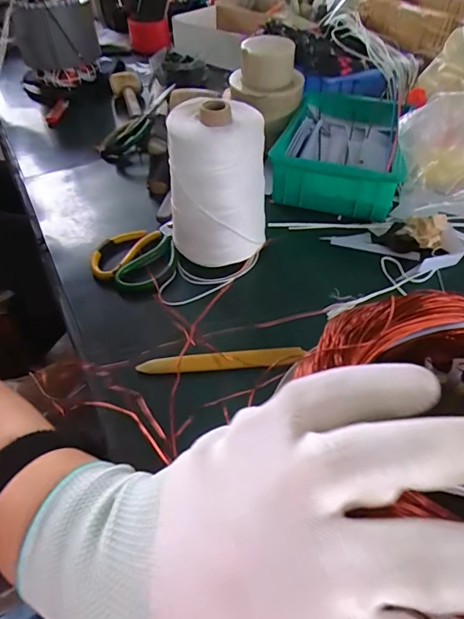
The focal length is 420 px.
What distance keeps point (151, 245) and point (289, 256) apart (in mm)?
177

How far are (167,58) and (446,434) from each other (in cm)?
102.9

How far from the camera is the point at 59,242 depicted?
0.552m

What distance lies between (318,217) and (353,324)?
417 millimetres

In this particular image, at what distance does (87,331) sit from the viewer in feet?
1.506

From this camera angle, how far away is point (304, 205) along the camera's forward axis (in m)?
0.602

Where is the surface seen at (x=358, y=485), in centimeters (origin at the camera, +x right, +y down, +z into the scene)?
(3.6, 4.9, 11.9)

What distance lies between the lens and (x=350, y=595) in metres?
0.113

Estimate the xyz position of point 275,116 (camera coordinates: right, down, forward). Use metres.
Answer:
(0.068, -0.302, 0.664)

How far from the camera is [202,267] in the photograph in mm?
530

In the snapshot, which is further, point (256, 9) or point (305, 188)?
point (256, 9)

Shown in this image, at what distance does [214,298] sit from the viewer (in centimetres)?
50.1

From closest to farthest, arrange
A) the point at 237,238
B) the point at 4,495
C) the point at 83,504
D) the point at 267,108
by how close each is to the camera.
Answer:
1. the point at 83,504
2. the point at 4,495
3. the point at 237,238
4. the point at 267,108

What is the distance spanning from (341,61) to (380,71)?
8.2 cm

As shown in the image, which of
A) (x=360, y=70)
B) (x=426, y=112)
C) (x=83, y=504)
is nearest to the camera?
(x=83, y=504)

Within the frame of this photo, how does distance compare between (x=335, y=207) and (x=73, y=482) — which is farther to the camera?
(x=335, y=207)

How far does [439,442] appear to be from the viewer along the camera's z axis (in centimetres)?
12.0

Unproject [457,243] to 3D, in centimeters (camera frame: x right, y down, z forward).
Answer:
(28.4, -8.3, 53.4)

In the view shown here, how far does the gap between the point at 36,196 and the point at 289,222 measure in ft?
1.231

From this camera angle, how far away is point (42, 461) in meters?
0.206

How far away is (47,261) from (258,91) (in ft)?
1.290

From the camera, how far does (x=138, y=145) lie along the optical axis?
0.695 meters

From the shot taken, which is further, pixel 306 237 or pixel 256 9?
pixel 256 9
